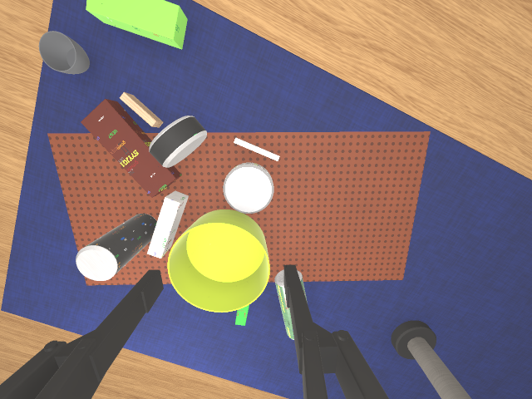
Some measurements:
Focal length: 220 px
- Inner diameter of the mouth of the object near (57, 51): 47 mm
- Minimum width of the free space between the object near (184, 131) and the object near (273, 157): 44 mm
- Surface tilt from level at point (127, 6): 0 deg
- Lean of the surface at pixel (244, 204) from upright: 90 deg
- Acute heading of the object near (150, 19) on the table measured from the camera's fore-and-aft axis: 69 deg
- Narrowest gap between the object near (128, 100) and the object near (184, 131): 29 mm
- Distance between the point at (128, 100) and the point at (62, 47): 122 mm
